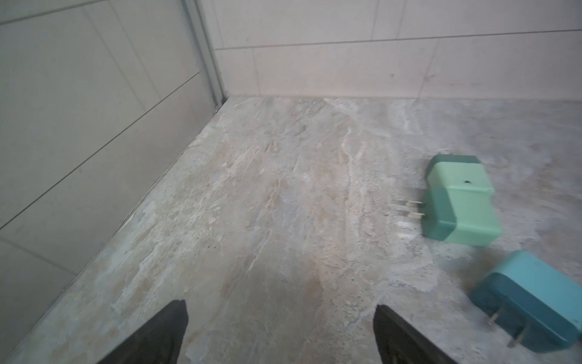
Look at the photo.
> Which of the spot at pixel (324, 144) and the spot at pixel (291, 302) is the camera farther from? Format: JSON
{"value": "spot at pixel (324, 144)"}
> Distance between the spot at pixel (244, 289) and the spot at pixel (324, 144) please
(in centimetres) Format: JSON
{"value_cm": 19.8}
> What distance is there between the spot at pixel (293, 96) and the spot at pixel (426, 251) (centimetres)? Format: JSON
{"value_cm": 32.1}
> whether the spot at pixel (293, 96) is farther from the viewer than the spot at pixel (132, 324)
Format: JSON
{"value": true}
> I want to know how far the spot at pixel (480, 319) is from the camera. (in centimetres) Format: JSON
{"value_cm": 14.1}
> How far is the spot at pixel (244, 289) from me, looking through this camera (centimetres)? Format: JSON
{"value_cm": 17.2}
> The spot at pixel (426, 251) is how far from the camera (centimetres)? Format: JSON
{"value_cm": 17.4}
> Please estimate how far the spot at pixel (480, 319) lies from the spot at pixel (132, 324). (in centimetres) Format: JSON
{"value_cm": 26.0}
